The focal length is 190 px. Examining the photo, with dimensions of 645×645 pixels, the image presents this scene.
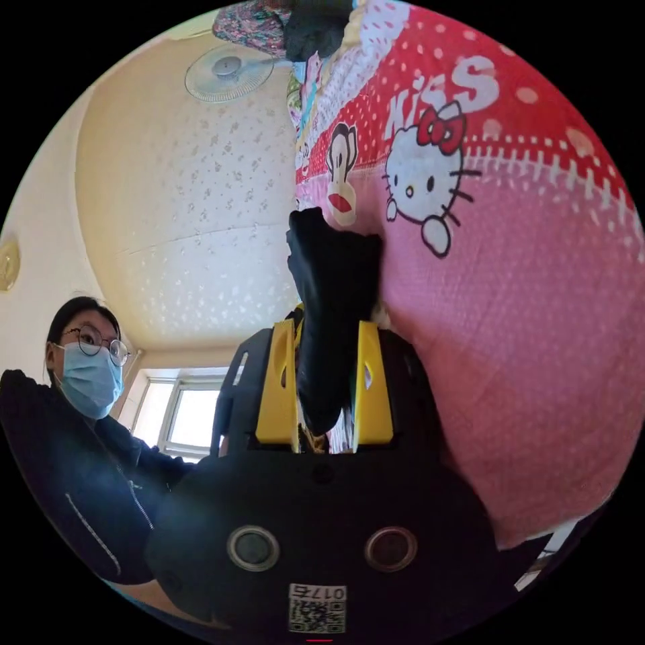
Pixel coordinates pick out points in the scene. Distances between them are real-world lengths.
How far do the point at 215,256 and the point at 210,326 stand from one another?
2.427 ft

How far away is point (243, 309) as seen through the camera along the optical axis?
1.646 meters

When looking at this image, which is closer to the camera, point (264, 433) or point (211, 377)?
point (264, 433)

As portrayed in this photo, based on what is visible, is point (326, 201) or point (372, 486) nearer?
point (372, 486)

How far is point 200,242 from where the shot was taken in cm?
118.7

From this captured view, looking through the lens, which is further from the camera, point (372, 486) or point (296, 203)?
point (296, 203)

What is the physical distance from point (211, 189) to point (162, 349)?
189.1 cm

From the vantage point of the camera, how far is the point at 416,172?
0.060 metres

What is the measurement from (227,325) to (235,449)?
6.265 ft

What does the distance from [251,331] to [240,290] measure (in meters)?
0.468

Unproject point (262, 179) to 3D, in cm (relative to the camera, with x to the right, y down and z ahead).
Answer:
(-39.8, -99.3, 98.9)

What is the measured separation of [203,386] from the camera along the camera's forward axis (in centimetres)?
174.0

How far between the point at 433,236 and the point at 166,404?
7.964 ft

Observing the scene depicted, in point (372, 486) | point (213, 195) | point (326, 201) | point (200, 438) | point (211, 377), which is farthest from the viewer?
point (211, 377)

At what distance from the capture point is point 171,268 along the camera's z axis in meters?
1.255

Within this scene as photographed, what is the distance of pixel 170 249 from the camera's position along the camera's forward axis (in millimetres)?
1153

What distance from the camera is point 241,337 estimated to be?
1849 mm

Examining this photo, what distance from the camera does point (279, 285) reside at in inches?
60.85

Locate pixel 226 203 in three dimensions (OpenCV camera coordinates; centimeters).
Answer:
(-66.9, -87.5, 104.5)

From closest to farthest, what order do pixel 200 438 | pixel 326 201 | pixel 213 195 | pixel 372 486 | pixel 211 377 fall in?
pixel 372 486
pixel 326 201
pixel 213 195
pixel 200 438
pixel 211 377

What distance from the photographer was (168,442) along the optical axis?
1200 millimetres

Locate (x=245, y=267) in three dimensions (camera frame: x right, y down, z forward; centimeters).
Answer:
(-61.1, -49.4, 139.1)

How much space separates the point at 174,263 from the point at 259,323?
960 millimetres
